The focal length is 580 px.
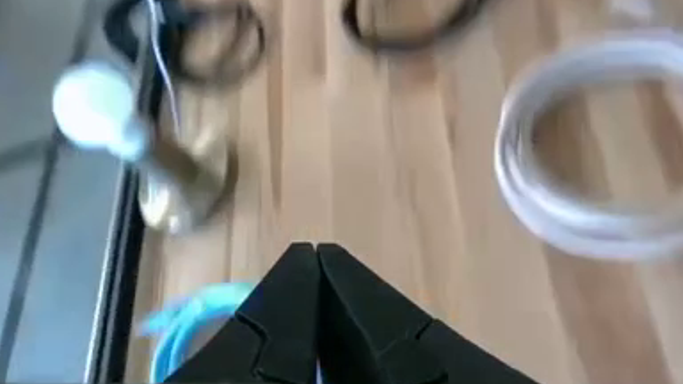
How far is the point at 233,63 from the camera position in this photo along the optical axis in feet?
1.823

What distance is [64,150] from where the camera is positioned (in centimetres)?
213.9

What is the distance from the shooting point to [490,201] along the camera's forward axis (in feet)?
1.276

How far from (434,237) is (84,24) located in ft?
8.463

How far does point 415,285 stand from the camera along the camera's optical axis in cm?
38.4

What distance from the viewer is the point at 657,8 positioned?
0.399 metres

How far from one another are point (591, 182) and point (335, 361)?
318 mm

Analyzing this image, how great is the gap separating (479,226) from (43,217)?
6.583ft

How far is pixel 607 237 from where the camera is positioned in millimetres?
347

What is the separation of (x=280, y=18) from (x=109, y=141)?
229 mm

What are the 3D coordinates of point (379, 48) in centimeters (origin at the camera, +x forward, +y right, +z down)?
(47.4, 2.9, -11.7)

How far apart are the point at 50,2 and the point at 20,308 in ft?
5.506

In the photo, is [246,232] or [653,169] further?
[246,232]

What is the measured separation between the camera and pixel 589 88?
1.294ft

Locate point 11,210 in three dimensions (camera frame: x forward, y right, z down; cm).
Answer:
(210.2, -128.9, 7.4)

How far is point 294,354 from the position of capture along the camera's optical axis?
0.215 ft

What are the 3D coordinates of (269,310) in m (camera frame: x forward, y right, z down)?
(0.076, -0.010, 0.016)

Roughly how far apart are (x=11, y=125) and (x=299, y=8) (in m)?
2.331

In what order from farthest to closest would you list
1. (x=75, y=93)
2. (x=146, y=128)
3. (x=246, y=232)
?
(x=246, y=232) → (x=146, y=128) → (x=75, y=93)

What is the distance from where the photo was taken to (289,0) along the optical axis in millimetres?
562

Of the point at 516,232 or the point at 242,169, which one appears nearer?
the point at 516,232

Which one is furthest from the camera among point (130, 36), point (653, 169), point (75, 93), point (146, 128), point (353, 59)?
point (130, 36)

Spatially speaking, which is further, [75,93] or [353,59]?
[353,59]
